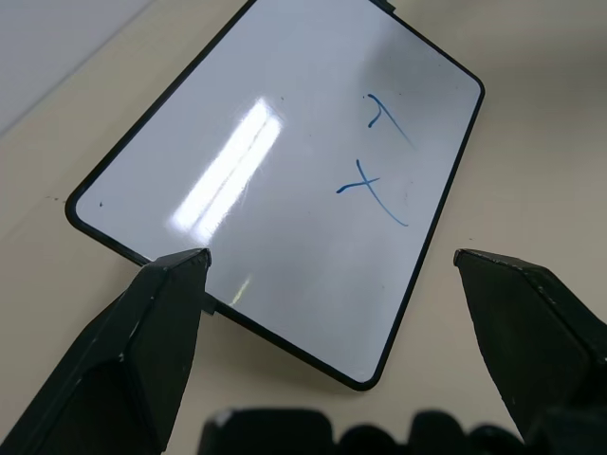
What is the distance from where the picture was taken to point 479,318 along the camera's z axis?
0.295 ft

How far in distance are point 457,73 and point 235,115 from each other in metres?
0.200

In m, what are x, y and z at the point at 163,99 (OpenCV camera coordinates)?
(-0.078, -0.073, 0.209)

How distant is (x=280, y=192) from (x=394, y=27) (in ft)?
0.588

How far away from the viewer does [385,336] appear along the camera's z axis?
0.222 m

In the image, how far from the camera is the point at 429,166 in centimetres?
27.0

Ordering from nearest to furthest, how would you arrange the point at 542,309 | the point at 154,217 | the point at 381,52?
the point at 542,309 → the point at 154,217 → the point at 381,52

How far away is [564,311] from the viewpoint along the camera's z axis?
65 mm

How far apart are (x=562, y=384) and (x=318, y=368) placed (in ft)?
0.518

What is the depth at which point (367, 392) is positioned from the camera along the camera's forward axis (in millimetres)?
241

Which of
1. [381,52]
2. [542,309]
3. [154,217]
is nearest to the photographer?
[542,309]

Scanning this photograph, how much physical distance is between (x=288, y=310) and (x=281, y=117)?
0.118 metres

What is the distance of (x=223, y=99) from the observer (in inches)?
8.73

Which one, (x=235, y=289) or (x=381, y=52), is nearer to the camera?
(x=235, y=289)

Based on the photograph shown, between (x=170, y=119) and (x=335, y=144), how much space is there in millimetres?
102

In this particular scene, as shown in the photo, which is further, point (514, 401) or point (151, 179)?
point (151, 179)

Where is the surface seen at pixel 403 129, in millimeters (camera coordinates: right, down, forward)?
(73, -72, 270)

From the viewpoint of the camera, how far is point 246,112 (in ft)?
0.739

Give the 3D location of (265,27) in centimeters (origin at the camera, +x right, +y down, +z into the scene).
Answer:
(-2.5, -13.5, 24.7)

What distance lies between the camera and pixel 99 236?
0.591ft

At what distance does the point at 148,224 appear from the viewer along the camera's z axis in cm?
19.1

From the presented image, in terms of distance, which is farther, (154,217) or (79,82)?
(79,82)

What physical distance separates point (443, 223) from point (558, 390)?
23.7cm
